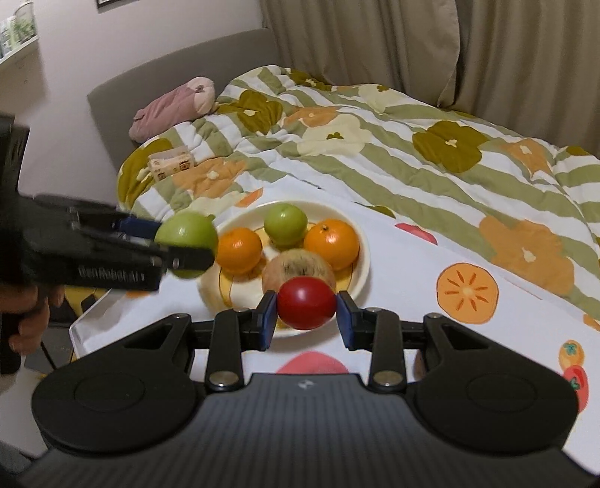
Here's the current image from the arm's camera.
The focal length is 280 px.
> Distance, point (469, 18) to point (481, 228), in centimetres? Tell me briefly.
The estimated distance from point (481, 228) to point (469, 18) is 87.6 cm.
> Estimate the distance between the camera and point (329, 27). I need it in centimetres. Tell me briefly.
The image puts point (329, 27) at a depth of 122.7 cm.
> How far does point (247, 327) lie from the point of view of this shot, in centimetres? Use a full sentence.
From where the picture was taken, point (247, 327) is about 9.7 cm away.
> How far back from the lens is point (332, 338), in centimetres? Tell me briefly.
Point (332, 338) has a depth from the camera of 27.1 cm.
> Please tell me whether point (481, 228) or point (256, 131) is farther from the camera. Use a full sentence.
Of point (481, 228) and point (256, 131), the one with the larger depth is point (256, 131).
